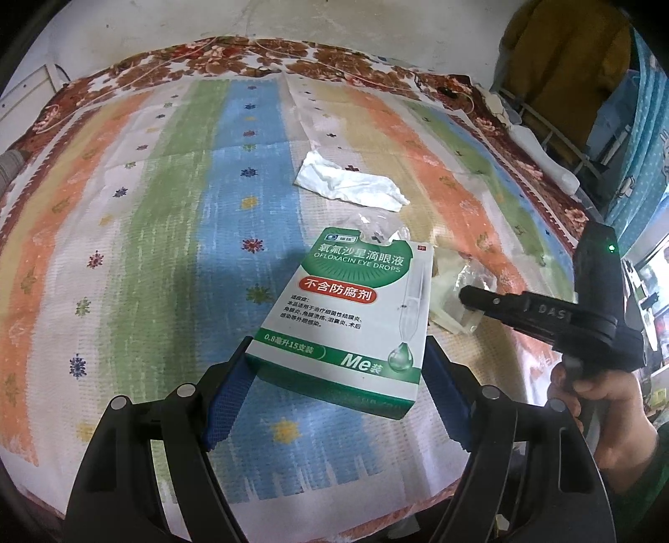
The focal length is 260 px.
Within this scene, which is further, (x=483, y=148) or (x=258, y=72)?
(x=483, y=148)

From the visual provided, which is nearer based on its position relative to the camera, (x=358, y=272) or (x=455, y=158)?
(x=358, y=272)

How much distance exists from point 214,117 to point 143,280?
1.125ft

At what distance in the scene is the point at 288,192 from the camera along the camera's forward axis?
29.3 cm

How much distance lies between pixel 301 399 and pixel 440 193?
1.168ft

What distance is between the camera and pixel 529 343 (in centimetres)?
26.3

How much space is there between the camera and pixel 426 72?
806 millimetres

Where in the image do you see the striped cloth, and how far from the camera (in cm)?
(167, 251), 21.3 cm

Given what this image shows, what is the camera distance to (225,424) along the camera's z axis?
0.072m

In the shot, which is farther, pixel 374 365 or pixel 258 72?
pixel 258 72

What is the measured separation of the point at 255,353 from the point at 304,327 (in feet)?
0.076

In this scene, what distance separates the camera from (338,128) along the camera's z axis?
1.354 feet

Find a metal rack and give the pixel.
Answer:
[556, 138]

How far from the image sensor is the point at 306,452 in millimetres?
155

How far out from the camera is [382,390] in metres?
0.085

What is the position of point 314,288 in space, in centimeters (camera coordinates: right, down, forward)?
(-1.2, 0.6, 12.3)

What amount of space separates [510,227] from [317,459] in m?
0.480

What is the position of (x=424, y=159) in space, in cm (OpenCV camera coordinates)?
(16.2, -22.0, 43.2)

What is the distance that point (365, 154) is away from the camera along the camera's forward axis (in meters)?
0.376
